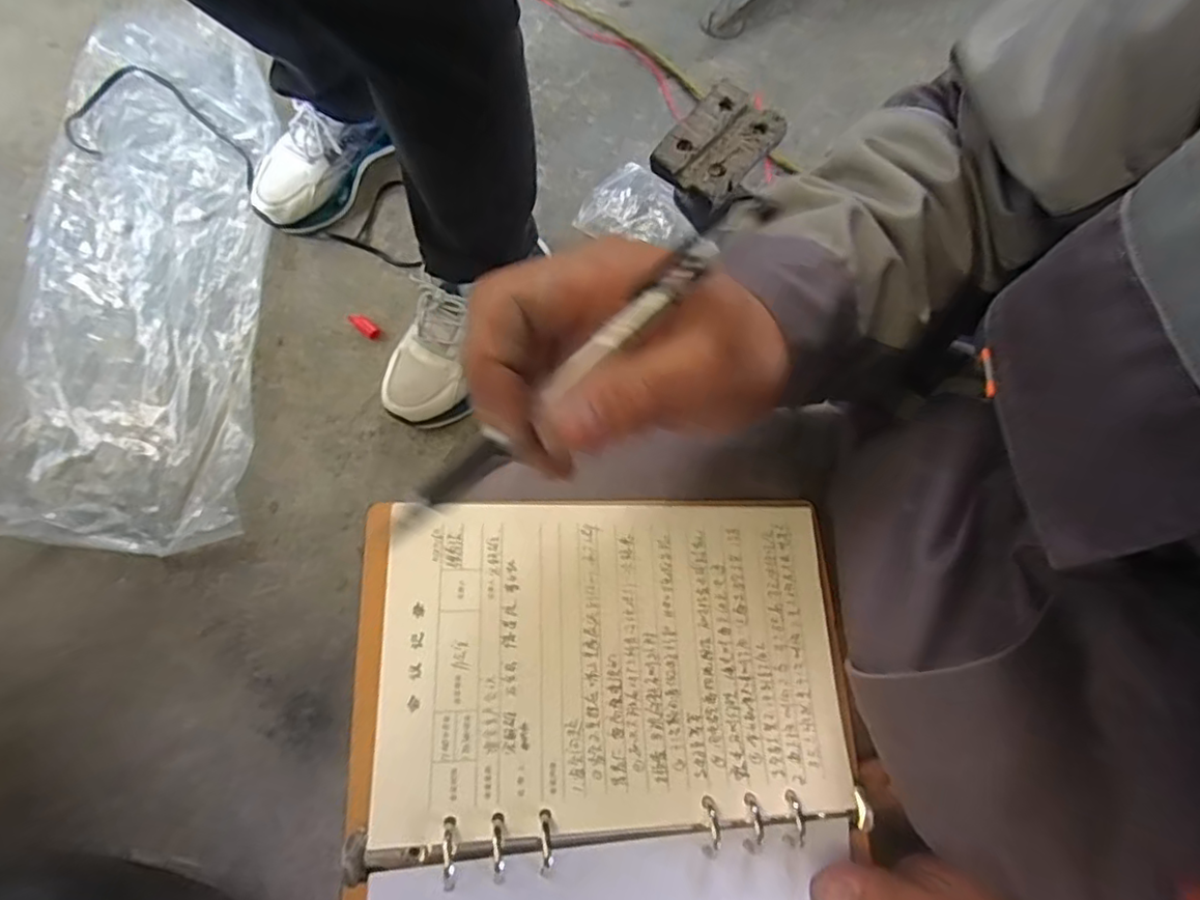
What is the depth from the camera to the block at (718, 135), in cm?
64.9
